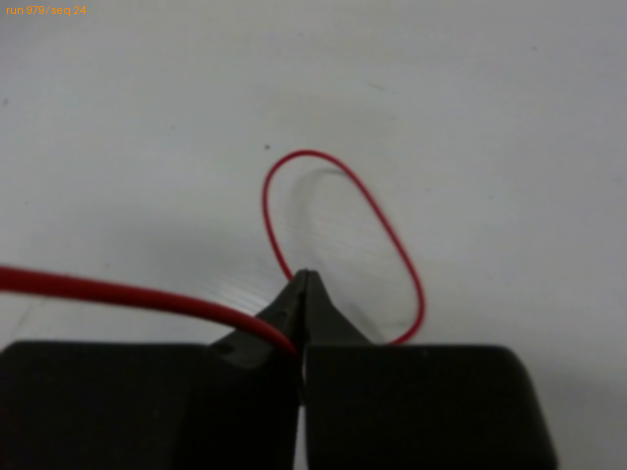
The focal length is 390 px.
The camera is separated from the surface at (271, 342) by 8.1 centimetres.
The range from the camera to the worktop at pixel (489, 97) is 21.8 centimetres.
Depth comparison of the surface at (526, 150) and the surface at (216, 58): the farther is the surface at (216, 58).
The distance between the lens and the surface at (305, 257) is 20.9 centimetres.
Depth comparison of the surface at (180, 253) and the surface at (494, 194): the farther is the surface at (180, 253).
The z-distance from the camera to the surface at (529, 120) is 20.7 centimetres.
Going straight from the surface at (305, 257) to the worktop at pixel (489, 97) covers 13.9 centimetres.
